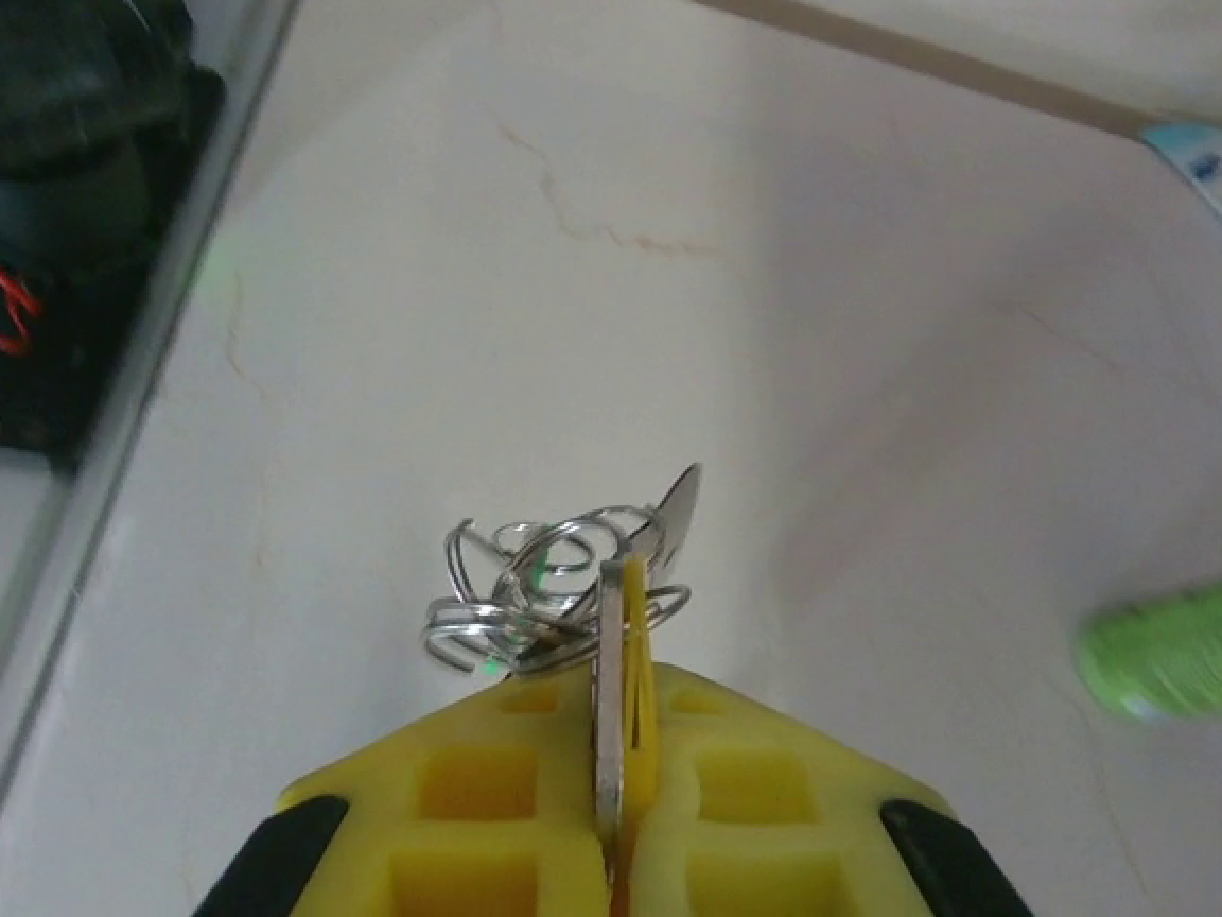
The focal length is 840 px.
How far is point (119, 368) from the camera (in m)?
0.314
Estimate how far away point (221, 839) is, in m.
0.259
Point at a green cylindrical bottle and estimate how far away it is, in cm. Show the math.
Position in the image: (1193, 652)
Opposite edges: (1176, 594), (1203, 714)
Apparent size = √((1203 − 1176)² + (714 − 594)²) = 123 px
Actual size ≈ 4.8 cm
Distance from the camera = focal length × actual size / apparent size = 840 × 4.8 / 123 = 32.8 cm
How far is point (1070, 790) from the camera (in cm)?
34.7
